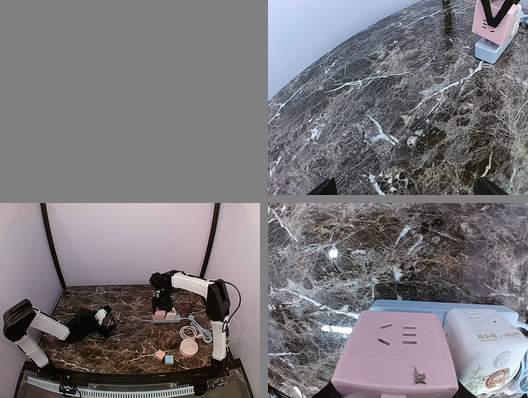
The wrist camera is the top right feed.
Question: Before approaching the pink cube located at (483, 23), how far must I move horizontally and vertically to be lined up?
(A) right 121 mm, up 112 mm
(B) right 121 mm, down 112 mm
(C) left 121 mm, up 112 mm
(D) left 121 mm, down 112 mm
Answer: (A)

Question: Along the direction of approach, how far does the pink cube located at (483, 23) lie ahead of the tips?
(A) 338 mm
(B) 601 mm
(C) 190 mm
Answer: (C)

